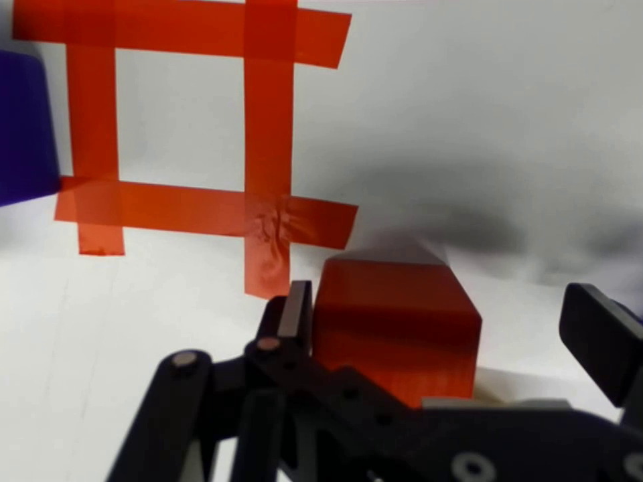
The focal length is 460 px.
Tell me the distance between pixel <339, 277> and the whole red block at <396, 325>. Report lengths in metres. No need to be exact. 0.03
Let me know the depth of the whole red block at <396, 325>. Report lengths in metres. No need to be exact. 0.14
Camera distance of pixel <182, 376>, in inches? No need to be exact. 4
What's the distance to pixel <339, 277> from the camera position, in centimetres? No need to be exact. 16
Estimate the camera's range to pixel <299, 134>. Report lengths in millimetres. 170
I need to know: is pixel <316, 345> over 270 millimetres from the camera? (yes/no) No.
